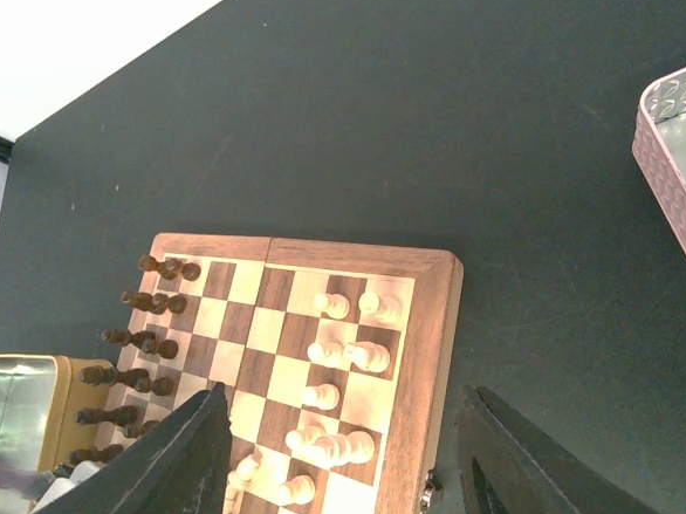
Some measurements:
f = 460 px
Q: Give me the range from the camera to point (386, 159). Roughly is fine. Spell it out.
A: Thirty-five centimetres.
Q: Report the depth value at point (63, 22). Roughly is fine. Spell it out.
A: Fifty-seven centimetres.
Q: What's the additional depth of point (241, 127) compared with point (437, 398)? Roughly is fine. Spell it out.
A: Eighteen centimetres.
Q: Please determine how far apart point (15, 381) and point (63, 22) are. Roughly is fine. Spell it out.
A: Forty-five centimetres.
